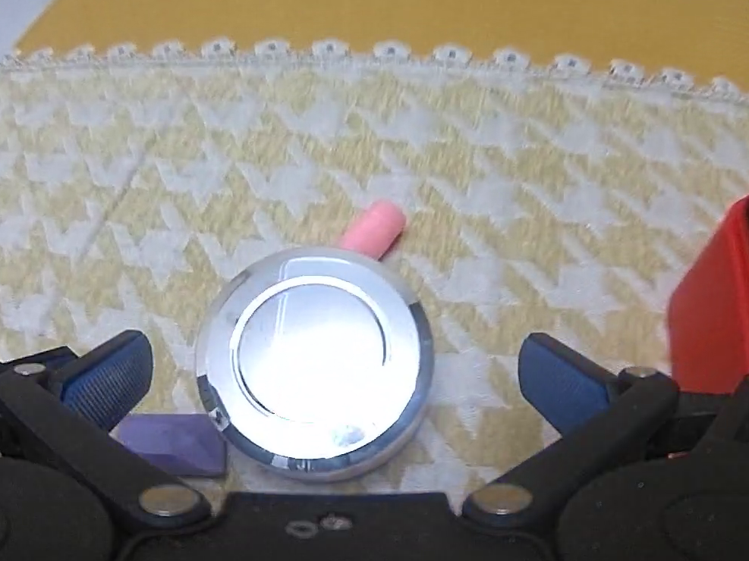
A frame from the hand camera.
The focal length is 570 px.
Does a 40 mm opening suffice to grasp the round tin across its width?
no
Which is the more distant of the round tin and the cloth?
the cloth
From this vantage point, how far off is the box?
155 mm
